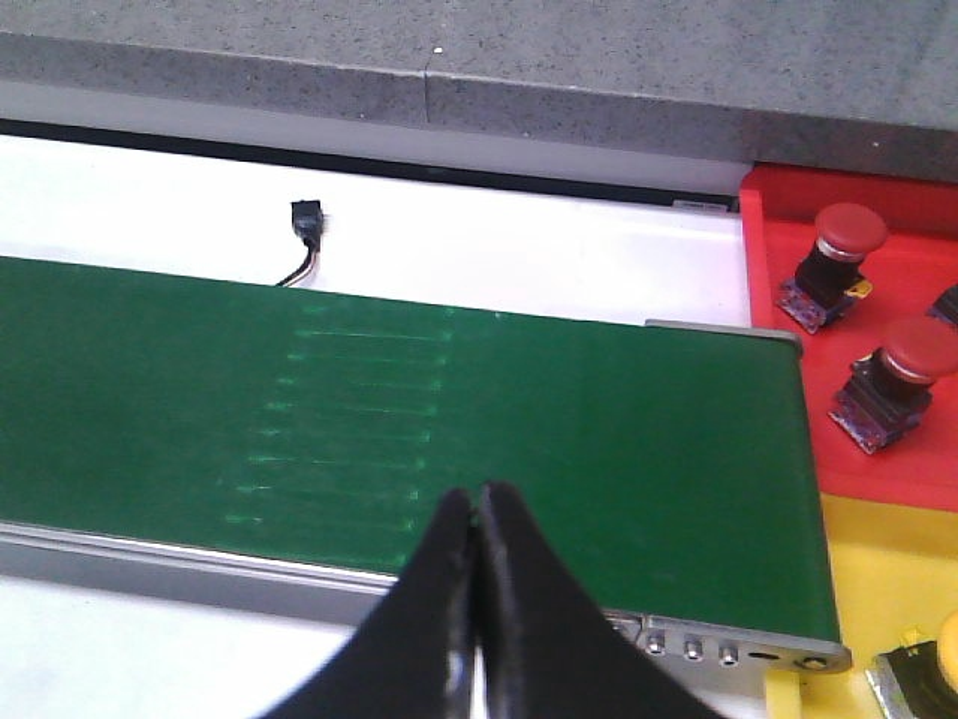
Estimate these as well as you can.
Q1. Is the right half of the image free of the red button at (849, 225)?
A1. no

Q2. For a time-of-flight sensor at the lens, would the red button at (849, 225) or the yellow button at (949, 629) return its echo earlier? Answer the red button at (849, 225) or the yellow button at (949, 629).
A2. the yellow button

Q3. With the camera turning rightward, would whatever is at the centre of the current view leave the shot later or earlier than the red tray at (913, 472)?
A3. earlier

